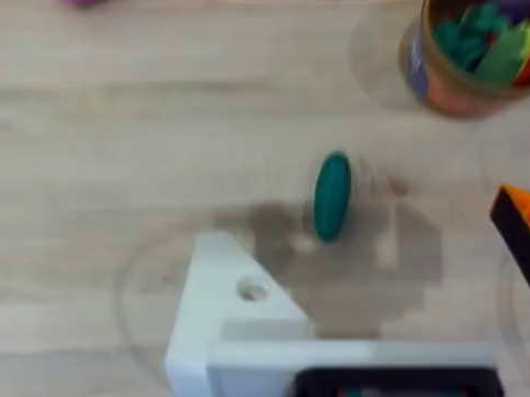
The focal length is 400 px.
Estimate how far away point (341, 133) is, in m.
0.450
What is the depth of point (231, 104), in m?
0.456
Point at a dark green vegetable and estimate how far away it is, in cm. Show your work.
Pixel: (330, 197)
Edges: (324, 241), (339, 151)
Size in pixels = √((339 − 324)² + (241 − 151)²) = 91 px
Real size ≈ 8.8 cm
Distance from the camera = focal length × real size / size in pixels = 400 × 8.8 / 91 = 38.7 cm
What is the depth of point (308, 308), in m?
0.403
